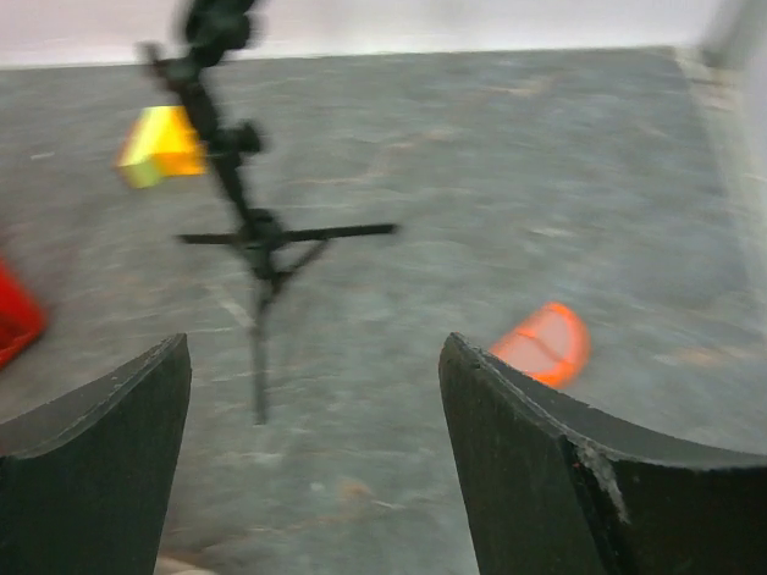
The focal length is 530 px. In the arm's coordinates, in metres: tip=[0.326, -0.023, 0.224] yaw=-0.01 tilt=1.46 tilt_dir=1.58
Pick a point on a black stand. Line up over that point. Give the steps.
Black stand: pixel (216, 32)
Going straight down, the gripper lands at: (366, 496)
Error right in the picture ≈ -0.047 m
Error up in the picture ≈ 0.163 m
Picture right, in the arm's axes = (cos(yaw), sin(yaw)) = (cos(-0.01), sin(-0.01)) = (1.000, -0.010)
Picture up, in the arm's axes = (-sin(yaw), cos(yaw)) = (0.010, 1.000)
Move = error right × picture right + error up × picture up = -0.047 × (1.000, -0.010) + 0.163 × (0.010, 1.000) = (-0.045, 0.163) m
Goal = tip + move = (0.326, -0.023) + (-0.045, 0.163) = (0.281, 0.140) m
Distance to move = √((-0.045)² + 0.163²) = 0.169 m
Lined up already (within 0.02 m)? 0.169 ≥ 0.02, so no
